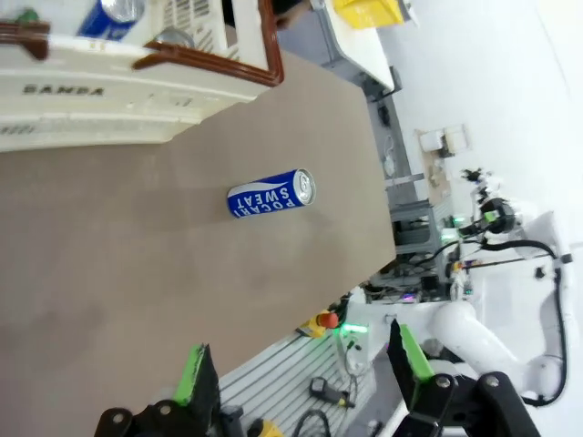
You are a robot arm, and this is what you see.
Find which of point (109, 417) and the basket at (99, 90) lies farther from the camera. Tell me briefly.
Probably the basket at (99, 90).
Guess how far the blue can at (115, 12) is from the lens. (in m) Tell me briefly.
Roughly 0.225 m from the viewpoint.
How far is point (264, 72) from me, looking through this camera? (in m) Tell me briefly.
0.284 m.
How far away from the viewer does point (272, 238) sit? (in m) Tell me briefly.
Looks like 0.579 m.
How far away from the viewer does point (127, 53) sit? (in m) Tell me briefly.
Maybe 0.180 m.
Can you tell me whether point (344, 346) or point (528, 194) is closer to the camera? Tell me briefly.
Point (344, 346) is the nearer one.
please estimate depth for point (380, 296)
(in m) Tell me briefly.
The depth is 2.856 m.
